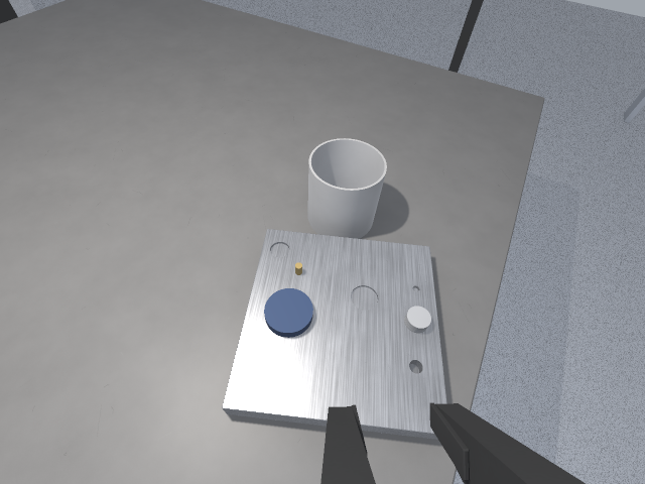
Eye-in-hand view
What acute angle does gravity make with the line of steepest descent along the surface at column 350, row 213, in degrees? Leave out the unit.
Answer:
0
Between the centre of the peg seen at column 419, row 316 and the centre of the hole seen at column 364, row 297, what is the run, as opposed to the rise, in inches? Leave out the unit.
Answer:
2.4
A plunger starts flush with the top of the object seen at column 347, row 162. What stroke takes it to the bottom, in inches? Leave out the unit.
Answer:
3.7
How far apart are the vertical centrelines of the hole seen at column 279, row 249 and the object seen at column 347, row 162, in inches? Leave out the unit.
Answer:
4.5
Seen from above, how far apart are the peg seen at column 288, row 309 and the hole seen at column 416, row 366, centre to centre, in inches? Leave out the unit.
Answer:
5.5
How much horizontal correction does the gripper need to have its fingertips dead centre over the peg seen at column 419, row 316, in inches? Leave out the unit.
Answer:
6.6
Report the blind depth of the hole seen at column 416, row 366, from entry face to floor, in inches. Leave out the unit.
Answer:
0.5
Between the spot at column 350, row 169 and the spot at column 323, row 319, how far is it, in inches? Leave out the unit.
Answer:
8.6
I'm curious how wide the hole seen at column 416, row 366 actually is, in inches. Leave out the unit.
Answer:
0.5
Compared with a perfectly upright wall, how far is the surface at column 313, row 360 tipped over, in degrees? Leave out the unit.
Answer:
90
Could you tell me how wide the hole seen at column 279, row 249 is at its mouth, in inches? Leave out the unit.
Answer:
0.9
